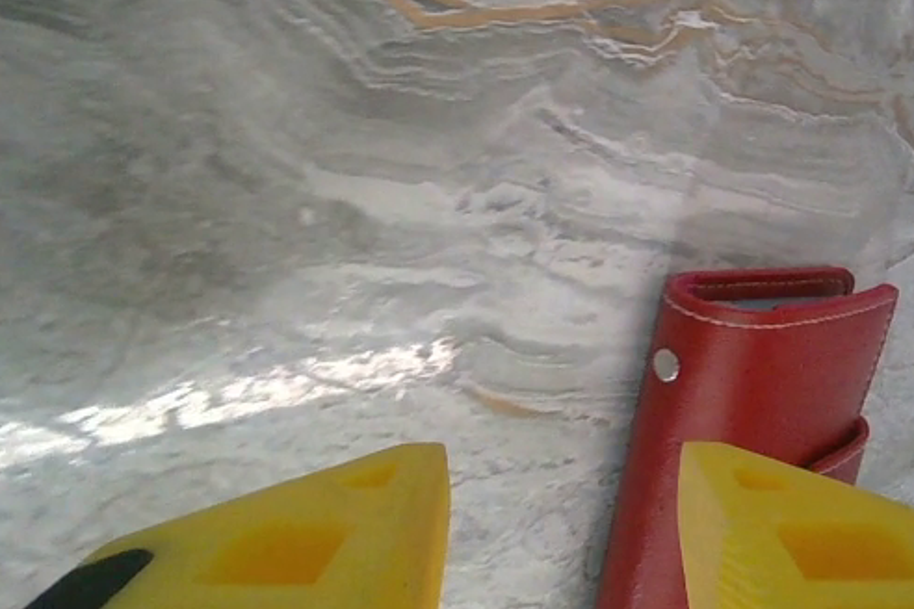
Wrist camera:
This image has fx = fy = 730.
Question: 0.13 m forward along the gripper axis — would that still leave it short of the card holder seen at column 758, row 396?
Answer: nope

Question: Is the card holder seen at column 758, row 396 leftward or rightward of the gripper? Use a full sentence.
Answer: The lateral correction needed for the card holder seen at column 758, row 396 is to the right.

